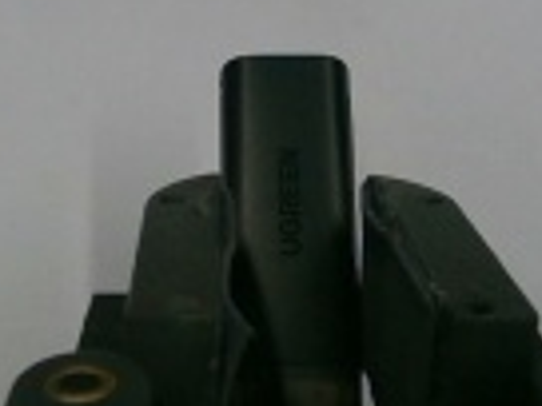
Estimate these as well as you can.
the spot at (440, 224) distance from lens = 90mm
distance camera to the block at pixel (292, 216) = 93mm
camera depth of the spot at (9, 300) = 147mm
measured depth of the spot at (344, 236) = 94mm
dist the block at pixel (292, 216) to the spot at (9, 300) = 73mm
